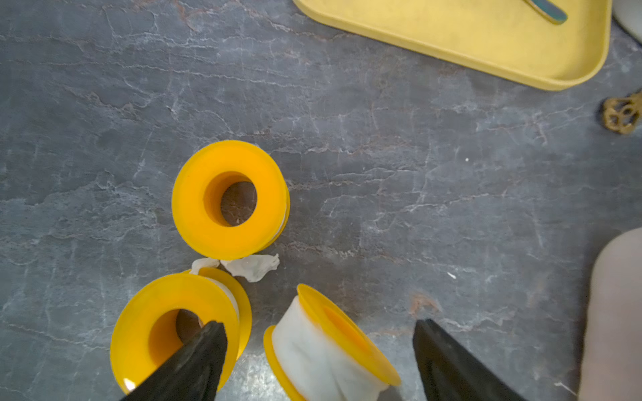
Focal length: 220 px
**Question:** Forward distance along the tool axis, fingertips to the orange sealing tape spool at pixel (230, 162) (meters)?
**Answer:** 0.052 meters

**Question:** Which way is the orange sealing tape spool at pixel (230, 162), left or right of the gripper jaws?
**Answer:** left

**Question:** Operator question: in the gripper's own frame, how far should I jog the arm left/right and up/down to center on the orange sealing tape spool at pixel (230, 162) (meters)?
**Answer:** 0.046 meters to the left / 0.053 meters up

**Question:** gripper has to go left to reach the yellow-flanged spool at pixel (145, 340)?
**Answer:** yes

